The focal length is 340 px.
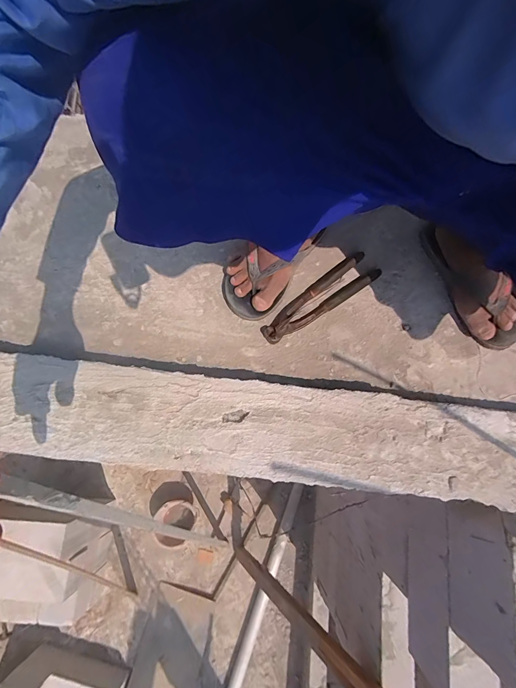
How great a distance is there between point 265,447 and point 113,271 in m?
0.400

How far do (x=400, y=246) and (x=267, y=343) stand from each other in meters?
0.304

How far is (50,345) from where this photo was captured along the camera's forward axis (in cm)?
56.2

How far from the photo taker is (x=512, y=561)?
576 millimetres

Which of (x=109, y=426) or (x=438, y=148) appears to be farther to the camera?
(x=109, y=426)

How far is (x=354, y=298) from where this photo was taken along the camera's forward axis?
58.5 cm

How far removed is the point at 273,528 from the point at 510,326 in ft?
8.182

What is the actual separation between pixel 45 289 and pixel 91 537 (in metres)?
2.197

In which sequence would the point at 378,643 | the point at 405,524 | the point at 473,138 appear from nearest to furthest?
the point at 473,138 < the point at 405,524 < the point at 378,643

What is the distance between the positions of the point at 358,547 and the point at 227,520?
4.704ft

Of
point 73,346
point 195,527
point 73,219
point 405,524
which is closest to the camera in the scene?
point 73,346

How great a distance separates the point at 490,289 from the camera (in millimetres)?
523

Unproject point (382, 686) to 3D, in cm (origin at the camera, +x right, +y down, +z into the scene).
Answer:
(38.0, 104.3, 104.0)

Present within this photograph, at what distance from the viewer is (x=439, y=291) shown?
594mm

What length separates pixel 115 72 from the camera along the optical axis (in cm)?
19.0

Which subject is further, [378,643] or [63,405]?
[378,643]

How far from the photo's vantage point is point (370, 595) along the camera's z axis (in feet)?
4.009

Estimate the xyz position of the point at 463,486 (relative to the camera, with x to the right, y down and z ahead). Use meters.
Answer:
(0.273, 0.190, 0.453)

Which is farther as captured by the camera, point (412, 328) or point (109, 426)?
point (412, 328)

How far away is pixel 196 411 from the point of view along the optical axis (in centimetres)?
47.5

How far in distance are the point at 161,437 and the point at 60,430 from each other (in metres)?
0.137

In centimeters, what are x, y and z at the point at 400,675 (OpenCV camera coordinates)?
(43.6, 101.8, 104.7)

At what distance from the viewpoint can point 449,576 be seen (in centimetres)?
73.8
